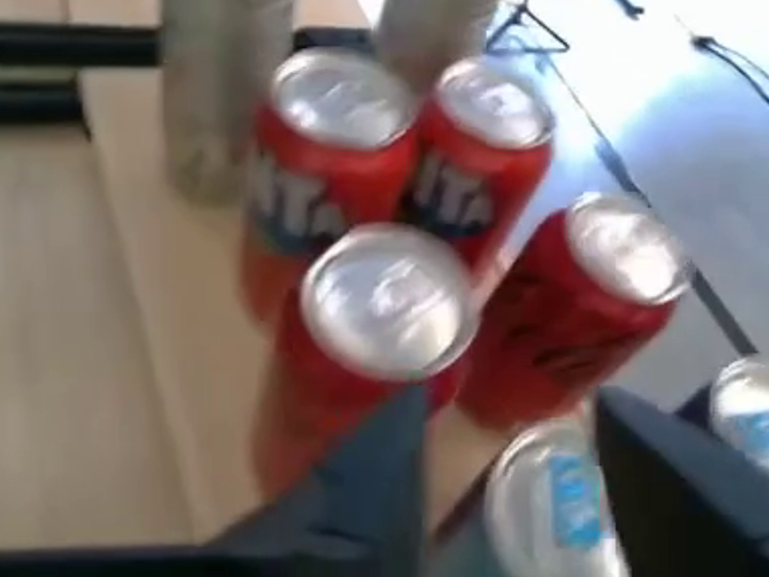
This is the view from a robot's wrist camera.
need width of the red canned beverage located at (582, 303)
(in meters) About 0.060 m
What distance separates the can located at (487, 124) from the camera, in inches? About 10.7 in
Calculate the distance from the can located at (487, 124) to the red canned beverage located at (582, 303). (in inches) About 3.4 in
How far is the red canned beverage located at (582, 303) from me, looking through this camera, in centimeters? About 24.3 cm
